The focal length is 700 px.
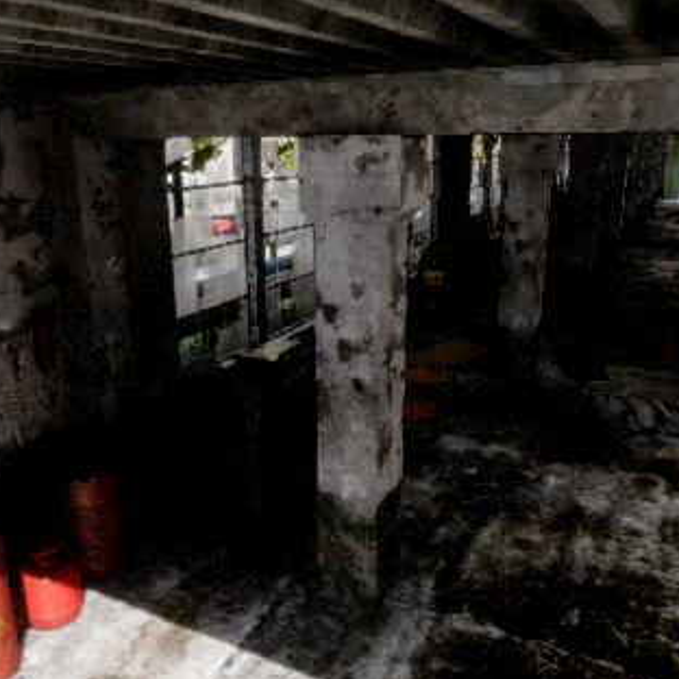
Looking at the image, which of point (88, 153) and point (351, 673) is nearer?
point (351, 673)

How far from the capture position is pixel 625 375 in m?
12.0

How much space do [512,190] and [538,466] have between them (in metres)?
4.19

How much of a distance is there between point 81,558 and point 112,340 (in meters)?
2.11

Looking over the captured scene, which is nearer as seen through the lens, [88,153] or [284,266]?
[88,153]

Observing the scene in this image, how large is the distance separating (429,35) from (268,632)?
4.66 metres

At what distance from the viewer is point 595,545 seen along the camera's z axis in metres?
7.04

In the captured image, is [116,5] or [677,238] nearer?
[116,5]

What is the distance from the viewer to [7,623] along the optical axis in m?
5.14

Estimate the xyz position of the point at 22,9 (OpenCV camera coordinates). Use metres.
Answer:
(-1.57, -1.63, 3.39)

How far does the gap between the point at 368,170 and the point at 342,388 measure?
170 centimetres

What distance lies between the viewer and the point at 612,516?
7561mm

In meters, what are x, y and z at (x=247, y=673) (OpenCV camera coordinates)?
(-0.72, 2.56, 5.29)

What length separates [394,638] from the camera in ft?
18.7

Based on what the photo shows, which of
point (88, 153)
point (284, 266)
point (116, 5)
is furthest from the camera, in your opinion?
point (284, 266)

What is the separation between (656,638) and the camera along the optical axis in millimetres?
5738

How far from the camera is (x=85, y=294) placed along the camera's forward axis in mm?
6633

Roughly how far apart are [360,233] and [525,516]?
4033mm

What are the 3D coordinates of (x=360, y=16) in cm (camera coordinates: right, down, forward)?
(9, -160, 348)

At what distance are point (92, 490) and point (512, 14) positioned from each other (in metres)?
5.05

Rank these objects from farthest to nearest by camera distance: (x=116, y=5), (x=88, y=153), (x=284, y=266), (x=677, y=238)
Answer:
(x=677, y=238) → (x=284, y=266) → (x=88, y=153) → (x=116, y=5)

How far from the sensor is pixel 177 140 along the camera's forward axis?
46.3 feet

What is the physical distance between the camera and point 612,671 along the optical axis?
5377 mm
